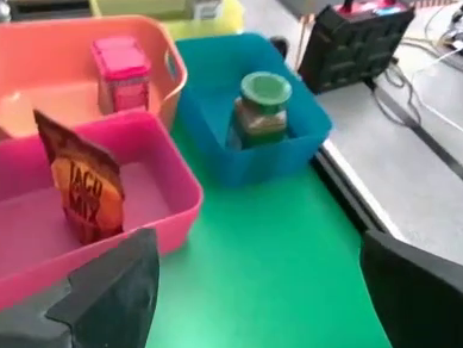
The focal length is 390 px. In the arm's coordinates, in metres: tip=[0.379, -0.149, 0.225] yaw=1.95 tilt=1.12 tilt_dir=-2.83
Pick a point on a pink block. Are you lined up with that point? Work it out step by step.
Pink block: pixel (118, 70)
Going straight down, the gripper lands: below the picture
Error right in the picture ≈ -0.101 m
Error up in the picture ≈ 0.272 m
Picture right, in the arm's axes = (cos(yaw), sin(yaw)) = (cos(1.95), sin(1.95)) = (-0.370, 0.929)
Picture up, in the arm's axes = (-sin(yaw), cos(yaw)) = (-0.929, -0.370)
Move = error right × picture right + error up × picture up = -0.101 × (-0.370, 0.929) + 0.272 × (-0.929, -0.370) = (-0.215, -0.194) m
Target = tip + move = (0.379, -0.149) + (-0.215, -0.194) = (0.164, -0.343) m
Distance to move = √((-0.215)² + (-0.194)²) = 0.290 m
Lined up (within 0.02 m)? 0.290 ≥ 0.02, so no
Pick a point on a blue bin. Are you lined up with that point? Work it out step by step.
Blue bin: pixel (252, 167)
Going straight down, the gripper lands: below the picture
Error right in the picture ≈ 0.040 m
Error up in the picture ≈ 0.210 m
Picture right, in the arm's axes = (cos(yaw), sin(yaw)) = (cos(1.95), sin(1.95)) = (-0.370, 0.929)
Picture up, in the arm's axes = (-sin(yaw), cos(yaw)) = (-0.929, -0.370)
Move = error right × picture right + error up × picture up = 0.040 × (-0.370, 0.929) + 0.210 × (-0.929, -0.370) = (-0.210, -0.041) m
Target = tip + move = (0.379, -0.149) + (-0.210, -0.041) = (0.169, -0.190) m
Distance to move = √((-0.210)² + (-0.041)²) = 0.214 m
Lined up (within 0.02 m)? 0.214 ≥ 0.02, so no
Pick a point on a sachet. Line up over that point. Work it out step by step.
Sachet: pixel (81, 188)
Going straight down, the gripper lands: below the picture
Error right in the picture ≈ -0.105 m
Error up in the picture ≈ 0.137 m
Picture right, in the arm's axes = (cos(yaw), sin(yaw)) = (cos(1.95), sin(1.95)) = (-0.370, 0.929)
Picture up, in the arm's axes = (-sin(yaw), cos(yaw)) = (-0.929, -0.370)
Move = error right × picture right + error up × picture up = -0.105 × (-0.370, 0.929) + 0.137 × (-0.929, -0.370) = (-0.088, -0.148) m
Target = tip + move = (0.379, -0.149) + (-0.088, -0.148) = (0.291, -0.297) m
Distance to move = √((-0.088)² + (-0.148)²) = 0.172 m
Lined up already (within 0.02 m)? 0.172 ≥ 0.02, so no
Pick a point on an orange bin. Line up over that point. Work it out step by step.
Orange bin: pixel (22, 70)
Going straight down, the gripper lands: below the picture
Error right in the picture ≈ -0.224 m
Error up in the picture ≈ 0.329 m
Picture right, in the arm's axes = (cos(yaw), sin(yaw)) = (cos(1.95), sin(1.95)) = (-0.370, 0.929)
Picture up, in the arm's axes = (-sin(yaw), cos(yaw)) = (-0.929, -0.370)
Move = error right × picture right + error up × picture up = -0.224 × (-0.370, 0.929) + 0.329 × (-0.929, -0.370) = (-0.223, -0.330) m
Target = tip + move = (0.379, -0.149) + (-0.223, -0.330) = (0.156, -0.479) m
Distance to move = √((-0.223)² + (-0.330)²) = 0.398 m
Lined up already (within 0.02 m)? 0.398 ≥ 0.02, so no
